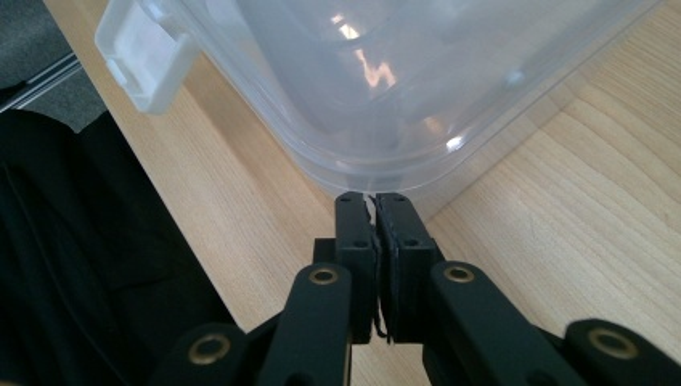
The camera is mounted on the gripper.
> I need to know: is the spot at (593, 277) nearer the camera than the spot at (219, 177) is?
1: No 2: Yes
2
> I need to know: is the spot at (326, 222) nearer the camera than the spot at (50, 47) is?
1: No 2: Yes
2
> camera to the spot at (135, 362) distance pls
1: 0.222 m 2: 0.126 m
1
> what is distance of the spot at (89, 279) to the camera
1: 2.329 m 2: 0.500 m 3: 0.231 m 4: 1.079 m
3
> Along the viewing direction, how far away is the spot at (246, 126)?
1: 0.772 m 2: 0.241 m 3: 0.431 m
2
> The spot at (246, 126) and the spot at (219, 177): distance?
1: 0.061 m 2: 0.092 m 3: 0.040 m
3
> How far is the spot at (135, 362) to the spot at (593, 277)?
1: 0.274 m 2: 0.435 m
1
